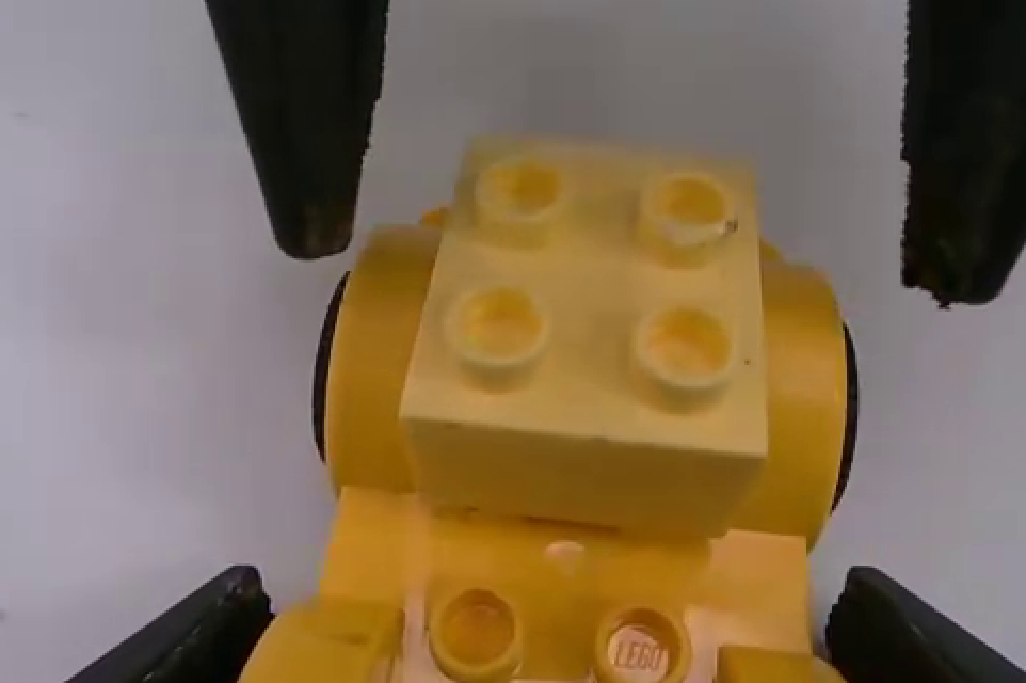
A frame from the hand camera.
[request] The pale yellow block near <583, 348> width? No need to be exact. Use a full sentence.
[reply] The physical width of the pale yellow block near <583, 348> comes out to 3 cm.
